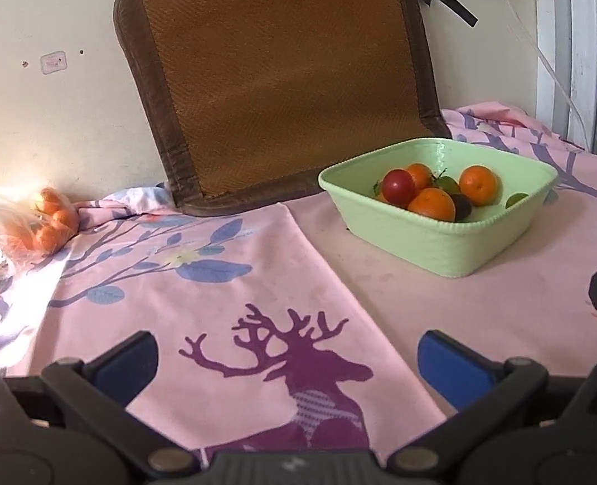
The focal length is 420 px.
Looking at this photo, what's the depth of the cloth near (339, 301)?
283mm
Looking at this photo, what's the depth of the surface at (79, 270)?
372mm
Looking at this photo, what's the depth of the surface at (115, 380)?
106mm
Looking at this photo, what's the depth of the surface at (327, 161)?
523mm
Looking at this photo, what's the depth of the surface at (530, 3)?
543mm
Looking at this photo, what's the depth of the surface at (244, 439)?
195mm
